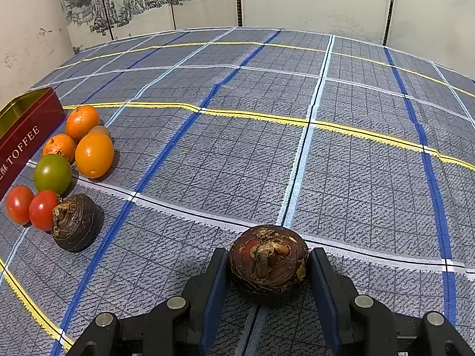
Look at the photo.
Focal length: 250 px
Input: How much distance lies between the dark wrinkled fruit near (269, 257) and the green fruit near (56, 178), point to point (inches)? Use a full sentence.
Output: The distance from the dark wrinkled fruit near (269, 257) to the green fruit near (56, 178) is 6.9 inches.
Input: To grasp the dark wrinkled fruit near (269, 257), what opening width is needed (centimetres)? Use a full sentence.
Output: Measured across, the dark wrinkled fruit near (269, 257) comes to 3.6 centimetres.
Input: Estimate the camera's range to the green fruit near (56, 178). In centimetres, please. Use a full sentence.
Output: The range from the camera to the green fruit near (56, 178) is 14.2 centimetres.
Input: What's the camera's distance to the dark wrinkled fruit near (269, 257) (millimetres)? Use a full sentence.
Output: The dark wrinkled fruit near (269, 257) has a depth from the camera of 104 millimetres.
